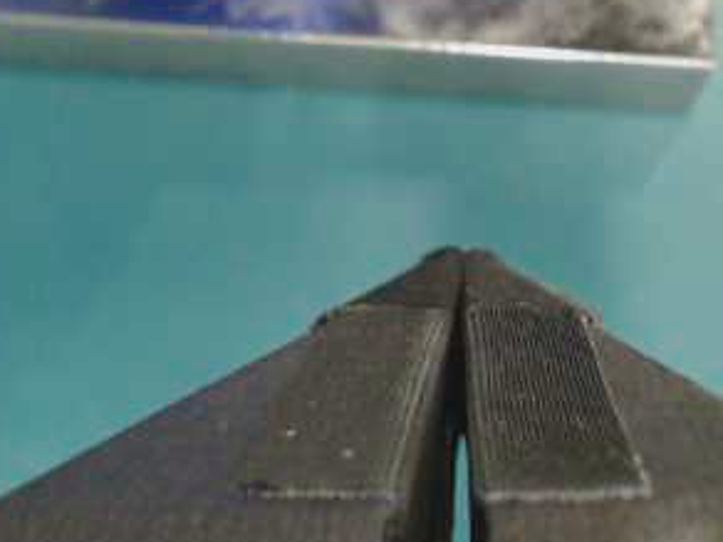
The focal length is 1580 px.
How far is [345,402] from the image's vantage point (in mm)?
109

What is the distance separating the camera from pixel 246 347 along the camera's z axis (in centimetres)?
28.2

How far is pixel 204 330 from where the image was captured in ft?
0.929

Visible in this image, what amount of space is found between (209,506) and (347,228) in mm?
199

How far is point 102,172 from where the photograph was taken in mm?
291

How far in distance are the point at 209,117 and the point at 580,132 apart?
0.069 meters

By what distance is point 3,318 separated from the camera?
0.285 m

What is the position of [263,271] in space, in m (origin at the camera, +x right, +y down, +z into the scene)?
(-0.017, 0.000, 0.286)

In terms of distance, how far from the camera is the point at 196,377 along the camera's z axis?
281 millimetres

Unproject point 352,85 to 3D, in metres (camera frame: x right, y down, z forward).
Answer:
(-0.002, -0.034, 0.291)

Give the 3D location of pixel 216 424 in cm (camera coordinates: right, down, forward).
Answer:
(-0.9, 1.0, 10.5)

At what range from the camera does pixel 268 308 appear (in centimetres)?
28.4

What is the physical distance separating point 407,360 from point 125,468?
2.8 centimetres

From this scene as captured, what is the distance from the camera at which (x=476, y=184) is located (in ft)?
0.947

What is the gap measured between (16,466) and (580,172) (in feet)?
0.370

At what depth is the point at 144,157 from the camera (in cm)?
29.2
